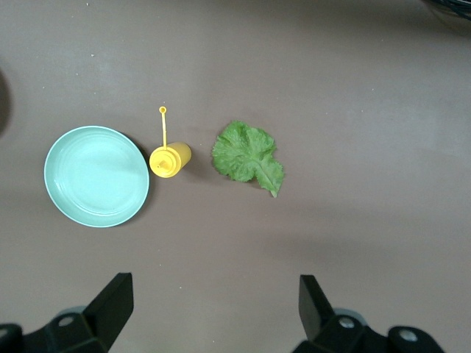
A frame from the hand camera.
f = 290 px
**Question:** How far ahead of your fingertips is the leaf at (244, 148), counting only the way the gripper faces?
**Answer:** Approximately 15.2 inches.

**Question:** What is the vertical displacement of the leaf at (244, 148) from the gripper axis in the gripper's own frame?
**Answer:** Moving 2.8 inches up aligns it.

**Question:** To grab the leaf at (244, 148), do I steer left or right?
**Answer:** I'd say right.

